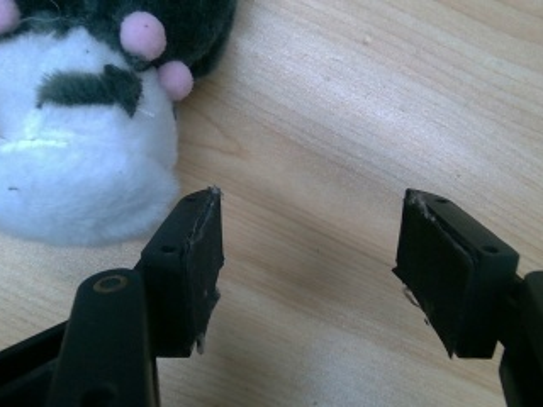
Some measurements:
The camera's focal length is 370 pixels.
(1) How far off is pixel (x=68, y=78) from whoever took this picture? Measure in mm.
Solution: I'd say 76 mm.
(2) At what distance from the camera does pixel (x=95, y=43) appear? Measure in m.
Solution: Estimated at 0.080 m.
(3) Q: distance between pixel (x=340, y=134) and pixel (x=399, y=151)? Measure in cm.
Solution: I get 2.3 cm.
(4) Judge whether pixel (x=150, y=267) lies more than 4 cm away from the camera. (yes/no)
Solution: Yes
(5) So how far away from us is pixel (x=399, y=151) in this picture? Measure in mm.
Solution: 133 mm from the camera.
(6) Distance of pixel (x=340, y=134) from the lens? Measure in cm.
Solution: The camera is 13.1 cm from pixel (x=340, y=134).
